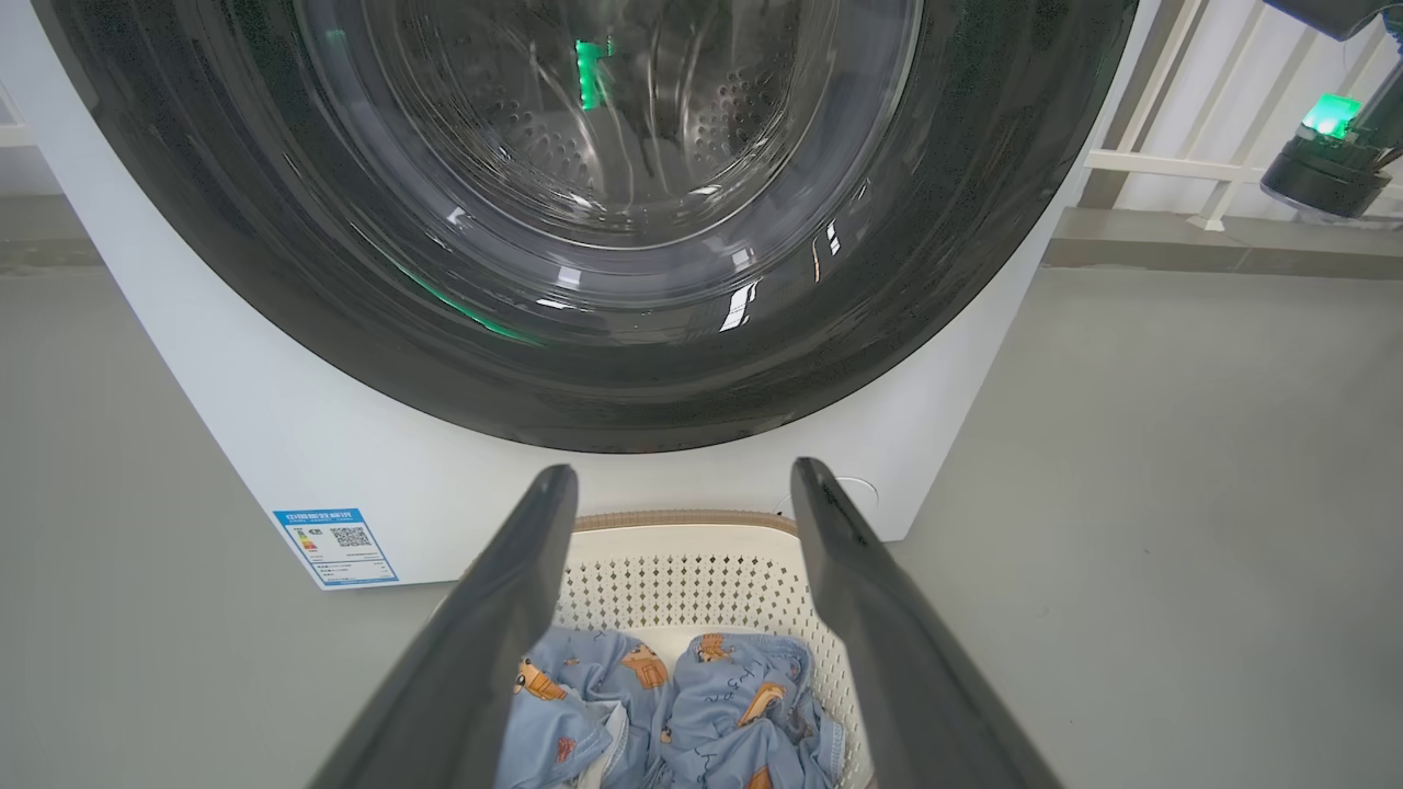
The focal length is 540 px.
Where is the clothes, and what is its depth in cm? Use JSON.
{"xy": [702, 702], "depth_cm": 39.6}
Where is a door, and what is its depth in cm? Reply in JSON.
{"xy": [614, 362], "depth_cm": 33.4}
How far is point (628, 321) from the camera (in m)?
0.338
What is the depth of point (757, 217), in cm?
34.5
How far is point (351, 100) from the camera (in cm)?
25.7
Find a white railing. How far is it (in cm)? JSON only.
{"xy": [1206, 110], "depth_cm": 108.9}
